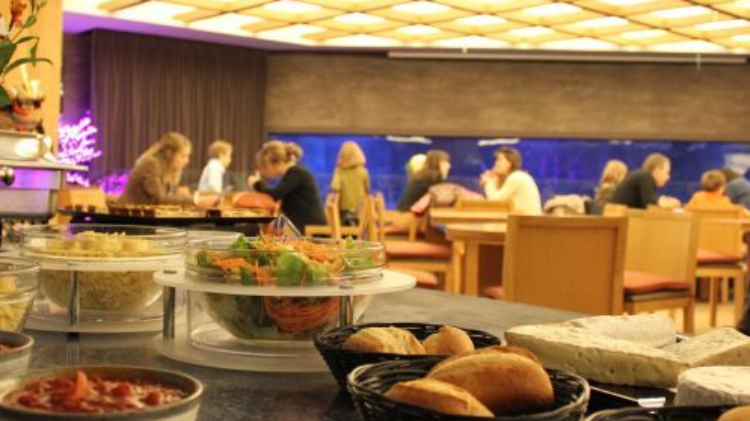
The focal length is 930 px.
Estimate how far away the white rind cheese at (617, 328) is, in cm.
123.1
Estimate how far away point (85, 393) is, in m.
0.745
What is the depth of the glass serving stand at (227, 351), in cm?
123.7
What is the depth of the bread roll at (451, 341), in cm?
101.8
